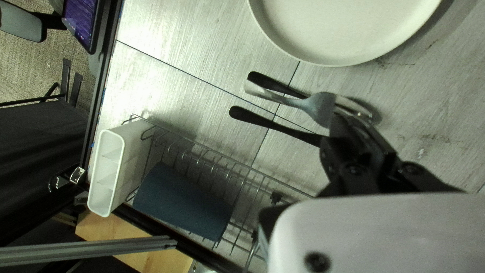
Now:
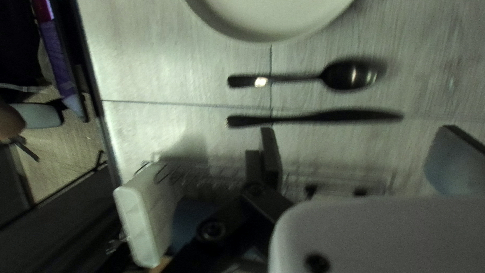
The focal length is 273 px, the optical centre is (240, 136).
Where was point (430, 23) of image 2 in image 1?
[426, 99]
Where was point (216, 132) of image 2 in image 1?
[216, 115]
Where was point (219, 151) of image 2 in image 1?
[210, 133]
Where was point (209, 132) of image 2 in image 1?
[209, 113]
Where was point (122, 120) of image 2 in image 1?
[128, 67]
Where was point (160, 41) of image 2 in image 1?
[202, 12]
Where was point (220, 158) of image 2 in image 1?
[209, 139]
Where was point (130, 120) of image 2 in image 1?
[136, 71]
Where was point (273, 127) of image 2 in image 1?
[269, 130]
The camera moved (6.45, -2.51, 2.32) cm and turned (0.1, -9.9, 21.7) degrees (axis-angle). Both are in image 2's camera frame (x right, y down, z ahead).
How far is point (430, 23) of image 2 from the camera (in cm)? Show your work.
Match in image 1: (426, 99)
Lens distortion: small
Corrected for the turn = (426, 99) rotated by (-0.1, 9.9, -21.7) degrees = (471, 9)
Parallax in x = 471 - 430 = 41 px
Pixels from centre = 471 - 240 = 231 px
Depth = (focal length · move right - pixels from centre · move ahead) / parallax = (273 · 6.45 - 231 · 2.32) / 41 = (1760.85 - 535.92) / 41 = 1224.93 / 41 = 29.9 cm
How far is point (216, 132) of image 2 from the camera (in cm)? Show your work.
Match in image 1: (216, 115)
Lens distortion: small
Corrected for the turn = (216, 115) rotated by (-0.1, 9.9, -21.7) degrees = (256, 117)
Parallax in x = 256 - 216 = 40 px
Pixels from centre = 256 - 240 = 16 px
Depth = (focal length · move right - pixels from centre · move ahead) / parallax = (273 · 6.45 - 16 · 2.32) / 40 = (1760.85 - 37.12) / 40 = 1723.73 / 40 = 43.1 cm
